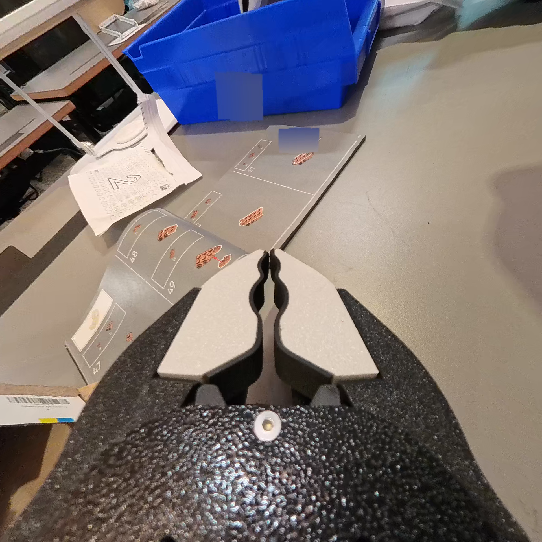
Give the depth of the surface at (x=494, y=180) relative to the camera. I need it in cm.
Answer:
roughly 17.6 centimeters
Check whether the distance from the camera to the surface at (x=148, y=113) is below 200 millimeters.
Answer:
no
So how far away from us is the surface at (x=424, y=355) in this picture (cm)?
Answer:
roughly 13.4 centimeters
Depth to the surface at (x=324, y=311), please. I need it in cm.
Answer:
roughly 8.4 centimeters
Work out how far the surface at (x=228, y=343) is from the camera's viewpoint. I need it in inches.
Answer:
roughly 2.8 inches
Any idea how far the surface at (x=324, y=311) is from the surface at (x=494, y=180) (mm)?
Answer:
roughly 198 millimeters
